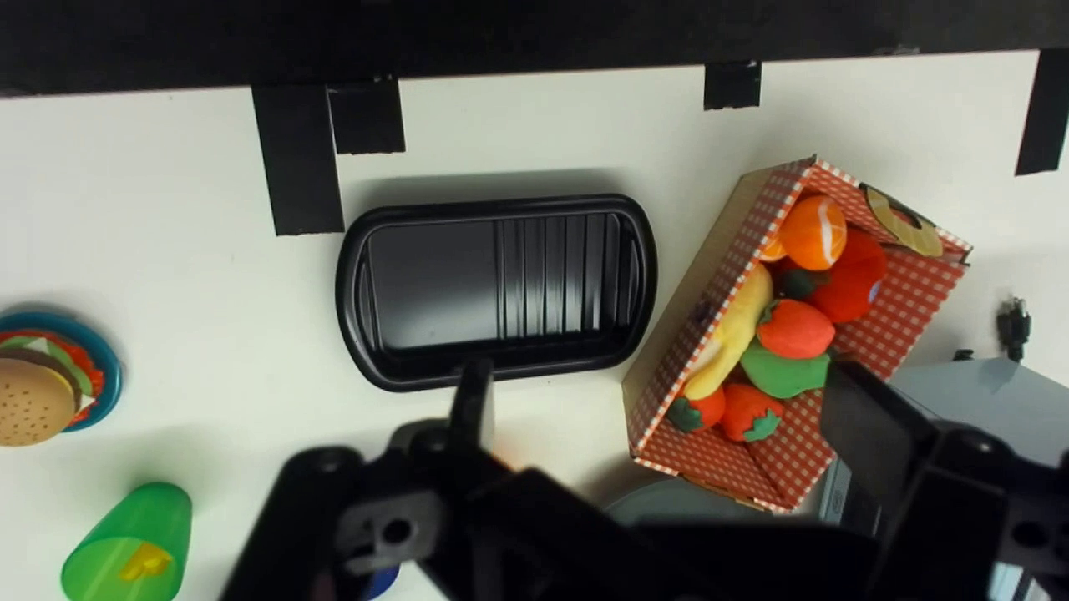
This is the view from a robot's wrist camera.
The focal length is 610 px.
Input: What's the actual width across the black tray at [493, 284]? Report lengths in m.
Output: Around 0.150 m, I'd say.
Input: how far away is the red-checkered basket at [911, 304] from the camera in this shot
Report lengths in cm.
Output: The depth is 50.8 cm.
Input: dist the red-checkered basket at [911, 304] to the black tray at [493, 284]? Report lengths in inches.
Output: Around 13.7 in.
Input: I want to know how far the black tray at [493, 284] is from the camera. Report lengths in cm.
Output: 51.2 cm.
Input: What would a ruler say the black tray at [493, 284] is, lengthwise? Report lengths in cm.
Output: I'd say 25.8 cm.
